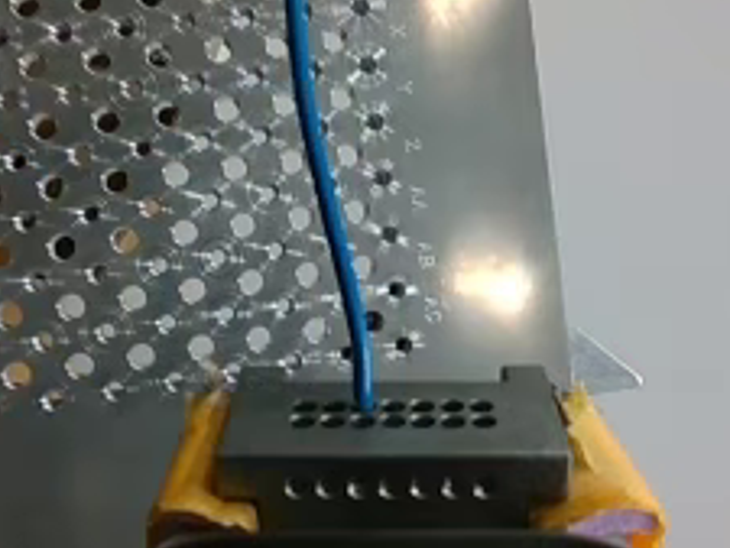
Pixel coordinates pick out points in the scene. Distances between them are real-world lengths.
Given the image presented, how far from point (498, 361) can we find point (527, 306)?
2.3cm

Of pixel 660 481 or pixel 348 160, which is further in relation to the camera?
pixel 660 481

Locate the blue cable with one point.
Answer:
(326,199)

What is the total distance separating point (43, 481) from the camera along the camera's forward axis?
1.066 ft

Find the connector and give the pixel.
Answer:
(390, 442)

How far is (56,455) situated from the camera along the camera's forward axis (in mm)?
325

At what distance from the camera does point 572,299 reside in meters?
0.38

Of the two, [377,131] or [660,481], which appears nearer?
[377,131]

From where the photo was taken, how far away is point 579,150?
37.2 cm

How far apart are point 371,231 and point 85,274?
0.10 metres

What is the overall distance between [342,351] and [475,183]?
0.08 meters

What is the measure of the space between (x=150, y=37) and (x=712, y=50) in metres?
0.21

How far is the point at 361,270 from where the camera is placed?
1.128 ft

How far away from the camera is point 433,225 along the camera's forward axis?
0.35 meters

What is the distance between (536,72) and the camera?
0.35 m

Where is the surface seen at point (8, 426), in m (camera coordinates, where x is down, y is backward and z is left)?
(0.050, -0.323, 0.117)

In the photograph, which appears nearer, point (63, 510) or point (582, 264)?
point (63, 510)

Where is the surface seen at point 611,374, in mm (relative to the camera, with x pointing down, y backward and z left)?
(39, -374, -95)

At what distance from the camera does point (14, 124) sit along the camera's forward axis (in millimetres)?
321
